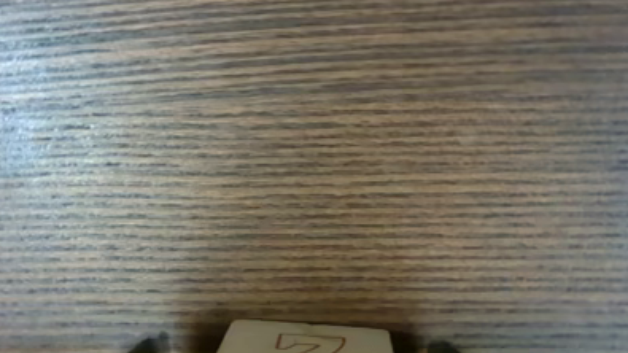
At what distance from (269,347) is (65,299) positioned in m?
0.046

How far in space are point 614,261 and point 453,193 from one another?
0.033 meters

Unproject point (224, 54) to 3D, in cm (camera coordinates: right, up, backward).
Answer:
(-1.7, 2.3, -9.7)

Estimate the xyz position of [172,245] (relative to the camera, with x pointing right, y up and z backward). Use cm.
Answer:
(-2.8, -1.4, -10.2)

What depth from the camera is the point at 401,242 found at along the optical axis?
10.0cm

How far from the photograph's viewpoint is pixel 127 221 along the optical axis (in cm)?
10.2

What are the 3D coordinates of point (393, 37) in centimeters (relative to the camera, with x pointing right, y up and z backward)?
(1.5, 2.6, -9.6)

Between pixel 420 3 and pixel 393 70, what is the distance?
0.013m

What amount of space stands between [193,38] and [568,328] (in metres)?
0.091

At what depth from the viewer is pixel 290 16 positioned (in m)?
0.096

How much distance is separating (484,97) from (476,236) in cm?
2.6

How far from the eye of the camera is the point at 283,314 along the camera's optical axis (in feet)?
0.338

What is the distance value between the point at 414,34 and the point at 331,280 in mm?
49

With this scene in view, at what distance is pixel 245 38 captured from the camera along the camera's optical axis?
0.318 feet

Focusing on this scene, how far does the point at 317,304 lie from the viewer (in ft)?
0.336

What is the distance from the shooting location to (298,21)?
96 mm

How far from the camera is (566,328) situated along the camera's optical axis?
0.101 meters

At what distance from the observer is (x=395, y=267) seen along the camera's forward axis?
101 mm
